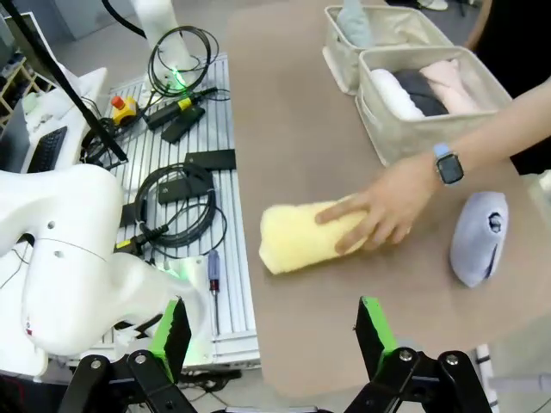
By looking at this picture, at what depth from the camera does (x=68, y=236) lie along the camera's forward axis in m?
0.307

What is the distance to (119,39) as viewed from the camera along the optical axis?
9.498 ft

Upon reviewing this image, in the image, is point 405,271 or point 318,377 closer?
point 318,377

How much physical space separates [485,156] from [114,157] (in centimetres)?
96.7

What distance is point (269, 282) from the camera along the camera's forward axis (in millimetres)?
504

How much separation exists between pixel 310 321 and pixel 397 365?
1.304 ft

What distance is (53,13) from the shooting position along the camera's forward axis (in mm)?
2862

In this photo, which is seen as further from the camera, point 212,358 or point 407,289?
point 212,358

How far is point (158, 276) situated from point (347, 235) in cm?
31.5

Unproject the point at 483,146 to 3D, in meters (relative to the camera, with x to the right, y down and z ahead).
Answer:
(0.296, -0.096, 0.370)

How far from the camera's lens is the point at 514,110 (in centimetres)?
35.2

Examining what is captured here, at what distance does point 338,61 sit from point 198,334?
694 millimetres

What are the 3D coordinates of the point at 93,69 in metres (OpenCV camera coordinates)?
(-1.915, -1.514, 2.634)

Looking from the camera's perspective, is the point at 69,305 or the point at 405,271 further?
the point at 405,271

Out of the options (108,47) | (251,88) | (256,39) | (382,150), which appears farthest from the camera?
(108,47)

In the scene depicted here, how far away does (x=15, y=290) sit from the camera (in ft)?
2.041

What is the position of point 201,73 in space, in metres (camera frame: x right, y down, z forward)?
(-0.261, -0.486, 0.989)

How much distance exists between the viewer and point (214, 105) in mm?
943

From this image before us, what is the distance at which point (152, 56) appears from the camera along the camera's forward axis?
2.673 feet

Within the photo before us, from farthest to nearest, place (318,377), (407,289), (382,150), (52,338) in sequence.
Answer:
(382,150)
(407,289)
(318,377)
(52,338)

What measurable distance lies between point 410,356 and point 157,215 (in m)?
0.754

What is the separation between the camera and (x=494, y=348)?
1.094 m

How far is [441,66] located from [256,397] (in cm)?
131.8
